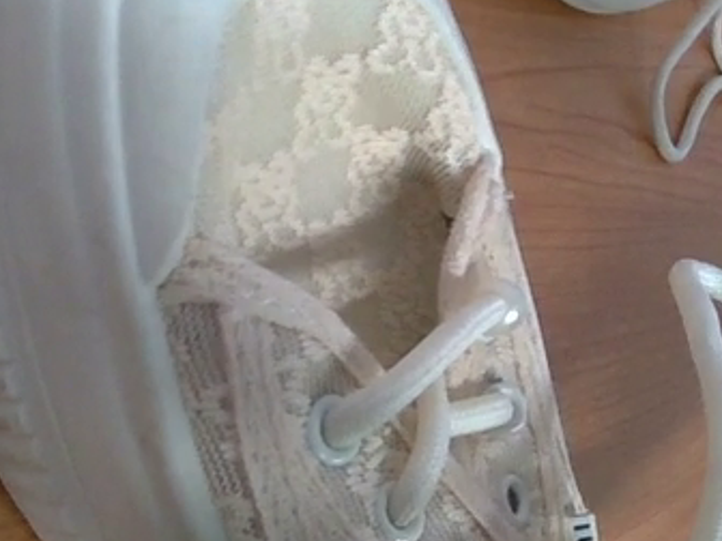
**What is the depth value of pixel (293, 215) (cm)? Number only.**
12.8

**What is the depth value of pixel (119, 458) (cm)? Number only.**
9.9

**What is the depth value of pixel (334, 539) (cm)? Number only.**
10.2

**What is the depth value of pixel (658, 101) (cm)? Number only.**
30.3

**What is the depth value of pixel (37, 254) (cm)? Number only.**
9.7

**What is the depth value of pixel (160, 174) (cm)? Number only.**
9.5

